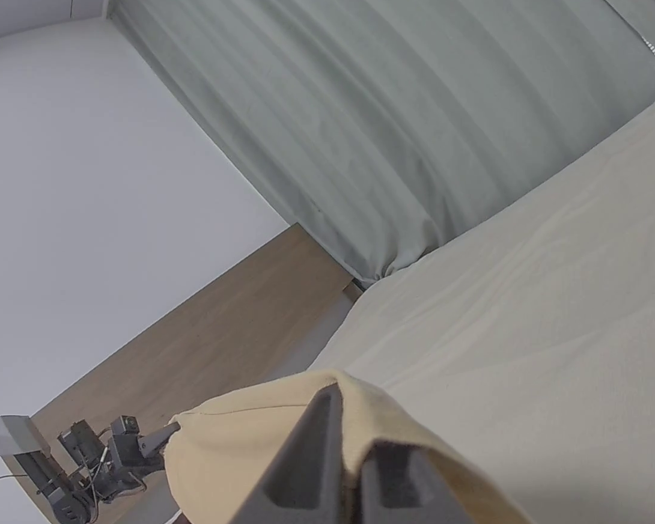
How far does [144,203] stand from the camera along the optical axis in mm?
1251

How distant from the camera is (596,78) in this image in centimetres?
57.9

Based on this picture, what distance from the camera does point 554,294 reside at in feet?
1.352

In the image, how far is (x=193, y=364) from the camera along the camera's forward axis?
102.3cm

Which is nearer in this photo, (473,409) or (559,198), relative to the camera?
(473,409)

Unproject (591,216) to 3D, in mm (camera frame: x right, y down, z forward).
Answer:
(498, -74, 468)

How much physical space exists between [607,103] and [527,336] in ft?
2.485

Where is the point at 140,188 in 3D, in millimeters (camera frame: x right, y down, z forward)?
(-847, -308, 1264)

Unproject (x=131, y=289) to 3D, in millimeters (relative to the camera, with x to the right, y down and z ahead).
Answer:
(-741, 119, 1082)

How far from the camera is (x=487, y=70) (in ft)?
2.423

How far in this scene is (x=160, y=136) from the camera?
142.0 centimetres

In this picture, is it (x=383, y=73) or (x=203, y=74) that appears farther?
(x=203, y=74)

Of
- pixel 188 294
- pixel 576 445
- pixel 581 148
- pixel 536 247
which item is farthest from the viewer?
pixel 188 294

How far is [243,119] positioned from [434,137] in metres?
0.899

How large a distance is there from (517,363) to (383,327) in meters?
0.545

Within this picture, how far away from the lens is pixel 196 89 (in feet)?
4.632

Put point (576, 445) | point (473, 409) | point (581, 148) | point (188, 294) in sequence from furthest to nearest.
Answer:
point (188, 294), point (581, 148), point (473, 409), point (576, 445)

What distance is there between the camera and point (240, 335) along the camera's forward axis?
115.2 centimetres

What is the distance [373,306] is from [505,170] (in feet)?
2.207

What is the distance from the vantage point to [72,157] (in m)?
1.144

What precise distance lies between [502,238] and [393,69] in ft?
2.103

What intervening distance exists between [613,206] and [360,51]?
88.7 cm

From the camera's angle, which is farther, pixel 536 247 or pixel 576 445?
pixel 536 247
